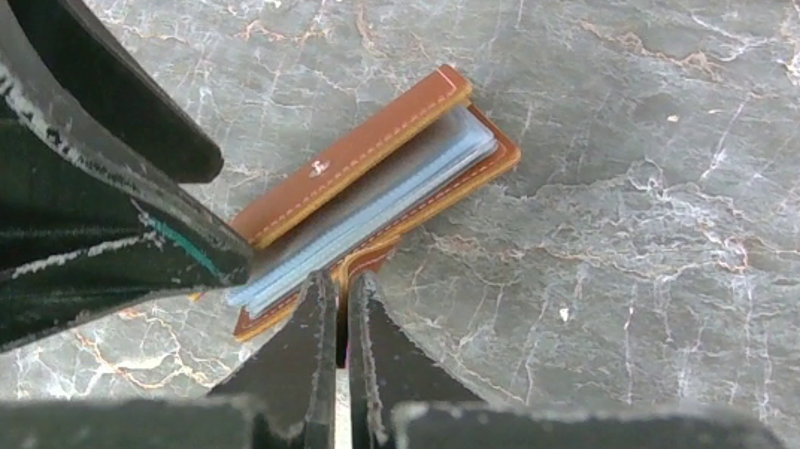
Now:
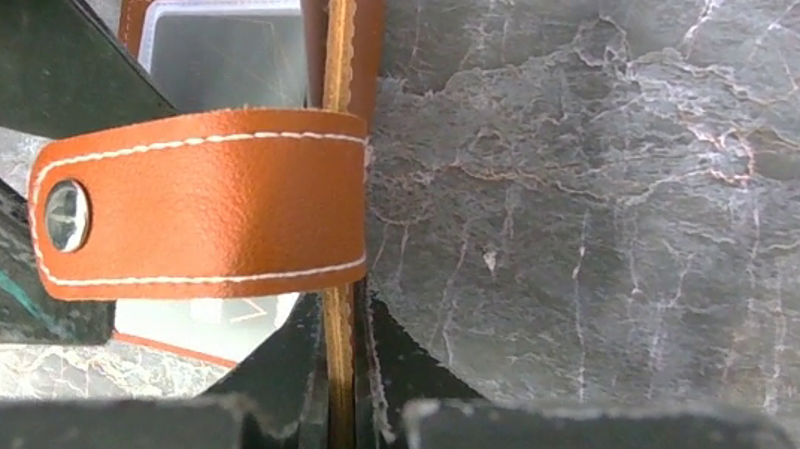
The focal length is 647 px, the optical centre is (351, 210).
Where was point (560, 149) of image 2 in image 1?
[616, 241]
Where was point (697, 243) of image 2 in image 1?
[711, 309]
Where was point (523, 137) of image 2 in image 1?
[590, 232]
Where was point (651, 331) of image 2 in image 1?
[679, 368]
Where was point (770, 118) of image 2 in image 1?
[757, 231]
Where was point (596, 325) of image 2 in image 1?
[640, 363]
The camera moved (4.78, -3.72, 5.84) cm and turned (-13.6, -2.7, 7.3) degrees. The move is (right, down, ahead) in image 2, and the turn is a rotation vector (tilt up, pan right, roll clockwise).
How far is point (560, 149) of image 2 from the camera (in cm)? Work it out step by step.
Match in image 1: (616, 241)
Lens distortion: small
Without the rotation = (616, 241) rotated by (13.6, 2.7, -7.3) degrees = (651, 47)
Parallax in y = 47 − 149 = -102 px
Pixels from centre = 47 − 210 = -163 px
Depth = (focal length × move down − pixels from centre × move ahead) / parallax = (647 × (-3.72) − (-163) × 5.84) / (-102) = (-2406.84 − (-951.92)) / (-102) = -1454.92 / (-102) = 14.3 cm
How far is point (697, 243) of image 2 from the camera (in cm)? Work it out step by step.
Match in image 1: (711, 309)
Lens distortion: small
Without the rotation = (711, 309) rotated by (13.6, 2.7, -7.3) degrees = (752, 106)
Parallax in y = 106 − 243 = -137 px
Pixels from centre = 106 − 210 = -104 px
Depth = (focal length × move down − pixels from centre × move ahead) / parallax = (647 × (-3.72) − (-104) × 5.84) / (-137) = (-2406.84 − (-607.36)) / (-137) = -1799.48 / (-137) = 13.1 cm
